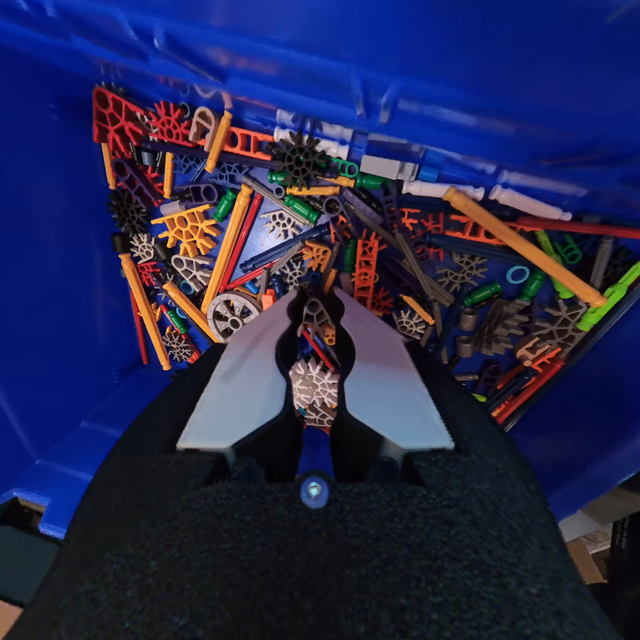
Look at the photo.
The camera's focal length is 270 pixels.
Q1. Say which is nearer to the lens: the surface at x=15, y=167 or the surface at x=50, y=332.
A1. the surface at x=15, y=167

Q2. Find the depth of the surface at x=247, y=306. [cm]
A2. approx. 15.7 cm

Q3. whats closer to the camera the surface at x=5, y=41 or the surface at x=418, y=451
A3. the surface at x=418, y=451

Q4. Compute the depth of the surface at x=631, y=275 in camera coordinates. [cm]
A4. approx. 11.5 cm

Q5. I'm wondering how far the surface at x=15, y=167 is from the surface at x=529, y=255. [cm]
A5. approx. 21.4 cm

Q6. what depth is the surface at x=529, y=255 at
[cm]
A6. approx. 11.5 cm

